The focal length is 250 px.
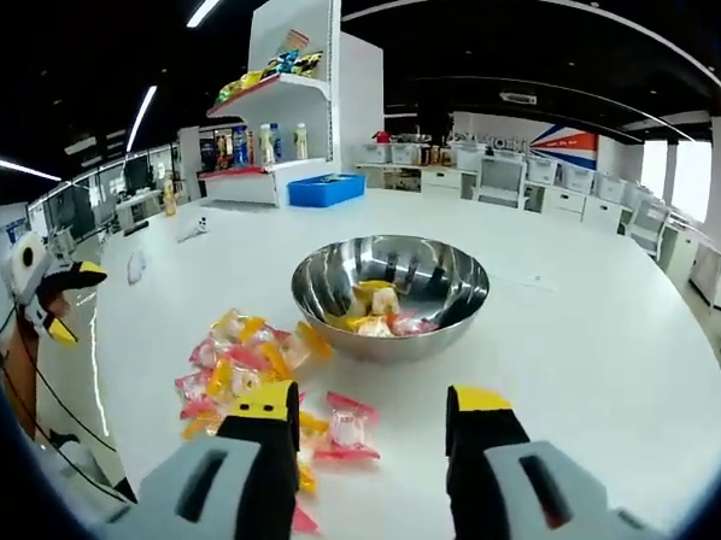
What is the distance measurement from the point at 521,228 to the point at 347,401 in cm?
69.6

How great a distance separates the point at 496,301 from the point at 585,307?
0.569 ft

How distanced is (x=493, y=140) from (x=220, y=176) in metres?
6.64

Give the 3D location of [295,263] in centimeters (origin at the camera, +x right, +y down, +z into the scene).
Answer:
(-12.7, -1.3, 49.1)

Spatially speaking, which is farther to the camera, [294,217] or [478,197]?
[478,197]

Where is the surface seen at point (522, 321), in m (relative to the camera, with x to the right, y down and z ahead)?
(0.222, 0.073, 0.295)

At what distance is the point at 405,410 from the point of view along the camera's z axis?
0.674 ft

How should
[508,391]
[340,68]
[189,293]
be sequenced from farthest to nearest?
1. [340,68]
2. [189,293]
3. [508,391]

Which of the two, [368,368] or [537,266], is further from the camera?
[537,266]

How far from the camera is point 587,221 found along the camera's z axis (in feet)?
4.90

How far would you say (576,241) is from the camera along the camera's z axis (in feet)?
1.78

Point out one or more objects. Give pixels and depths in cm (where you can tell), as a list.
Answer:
- smooth white table (584, 346): 22.7 cm
- round mirror-bright steel bowl (388, 294)

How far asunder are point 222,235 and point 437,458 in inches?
29.88

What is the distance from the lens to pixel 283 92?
2.836ft

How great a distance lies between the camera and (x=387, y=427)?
0.627 feet

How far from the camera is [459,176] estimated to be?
82.01 inches

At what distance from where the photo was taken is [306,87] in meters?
0.84

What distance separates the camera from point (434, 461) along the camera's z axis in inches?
6.14
